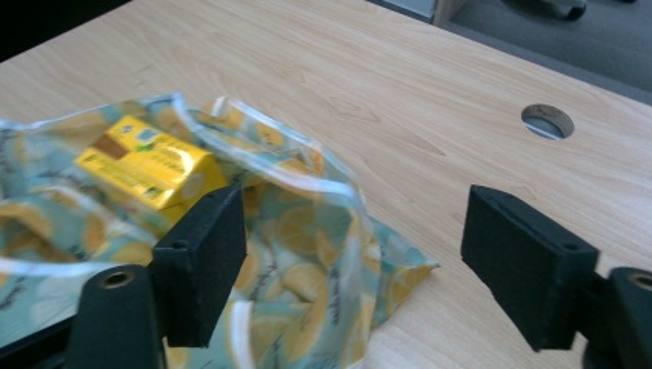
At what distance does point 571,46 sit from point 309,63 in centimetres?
146.2

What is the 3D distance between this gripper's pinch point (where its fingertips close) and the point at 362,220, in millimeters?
73

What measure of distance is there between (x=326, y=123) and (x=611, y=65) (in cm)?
150.5

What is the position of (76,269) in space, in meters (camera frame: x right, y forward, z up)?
(-0.125, 0.167, -0.043)

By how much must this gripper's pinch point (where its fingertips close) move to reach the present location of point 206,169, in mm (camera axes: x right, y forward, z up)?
(-73, 69, 14)

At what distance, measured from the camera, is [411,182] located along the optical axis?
0.295 meters

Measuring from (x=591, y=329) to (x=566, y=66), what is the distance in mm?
1577

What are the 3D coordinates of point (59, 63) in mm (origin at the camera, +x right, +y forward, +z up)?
(-319, 398, 144)

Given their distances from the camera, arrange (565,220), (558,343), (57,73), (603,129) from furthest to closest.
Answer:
1. (57,73)
2. (603,129)
3. (565,220)
4. (558,343)

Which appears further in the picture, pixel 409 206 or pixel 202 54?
pixel 202 54

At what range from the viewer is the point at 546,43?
1.367 meters

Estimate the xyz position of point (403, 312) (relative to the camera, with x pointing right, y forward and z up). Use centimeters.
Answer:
(5.5, 23.3, -9.0)

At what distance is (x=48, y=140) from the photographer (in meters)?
0.258

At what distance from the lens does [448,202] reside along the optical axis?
0.283 metres

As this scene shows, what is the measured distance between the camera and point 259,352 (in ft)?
0.660

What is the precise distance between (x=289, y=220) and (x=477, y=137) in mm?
201

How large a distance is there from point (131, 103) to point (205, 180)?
11.1 cm

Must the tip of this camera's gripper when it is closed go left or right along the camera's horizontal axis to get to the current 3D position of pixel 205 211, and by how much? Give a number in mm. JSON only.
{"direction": "left", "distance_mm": 39}

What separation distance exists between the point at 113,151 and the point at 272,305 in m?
0.133

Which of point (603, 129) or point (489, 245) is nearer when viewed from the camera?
point (489, 245)

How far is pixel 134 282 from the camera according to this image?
0.062m

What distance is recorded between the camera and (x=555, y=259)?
0.065 m

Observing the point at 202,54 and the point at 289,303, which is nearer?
the point at 289,303

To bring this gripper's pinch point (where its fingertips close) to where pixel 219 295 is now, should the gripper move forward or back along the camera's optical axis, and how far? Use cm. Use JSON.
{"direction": "back", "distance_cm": 3.3}

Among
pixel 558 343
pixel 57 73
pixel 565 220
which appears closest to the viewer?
pixel 558 343

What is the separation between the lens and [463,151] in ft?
1.033

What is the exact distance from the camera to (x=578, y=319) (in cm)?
6.7
